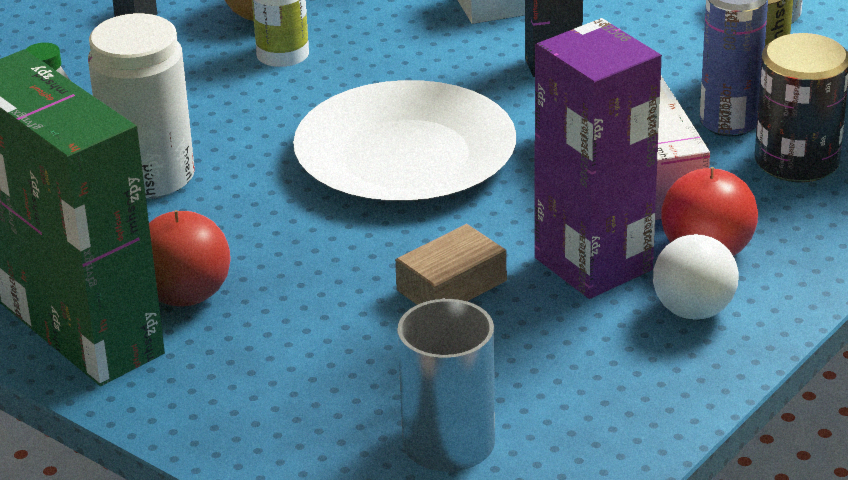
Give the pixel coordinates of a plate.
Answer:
[404, 140]

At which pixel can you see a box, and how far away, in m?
[75,223], 1.571 m

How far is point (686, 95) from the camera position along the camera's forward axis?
78.07 inches

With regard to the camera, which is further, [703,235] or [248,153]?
[248,153]

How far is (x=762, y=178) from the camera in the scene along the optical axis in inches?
73.53

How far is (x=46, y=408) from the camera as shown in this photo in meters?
1.639

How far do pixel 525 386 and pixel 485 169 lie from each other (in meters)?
0.279

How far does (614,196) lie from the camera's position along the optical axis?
169.0 centimetres

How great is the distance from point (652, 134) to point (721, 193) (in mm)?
88

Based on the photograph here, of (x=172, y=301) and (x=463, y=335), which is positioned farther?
(x=172, y=301)

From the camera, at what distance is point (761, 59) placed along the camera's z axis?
1.835 meters

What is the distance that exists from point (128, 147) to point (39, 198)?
0.085 metres

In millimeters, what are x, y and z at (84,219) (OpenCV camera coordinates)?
(-247, -15, 1572)

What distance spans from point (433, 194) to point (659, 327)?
0.799 feet

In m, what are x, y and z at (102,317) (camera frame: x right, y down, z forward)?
(-0.242, 0.058, 1.627)

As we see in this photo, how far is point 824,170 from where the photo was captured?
1.855 m

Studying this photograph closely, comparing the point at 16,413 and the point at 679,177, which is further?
the point at 679,177

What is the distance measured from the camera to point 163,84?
180.4 centimetres

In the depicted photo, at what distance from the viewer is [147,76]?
5.878 feet
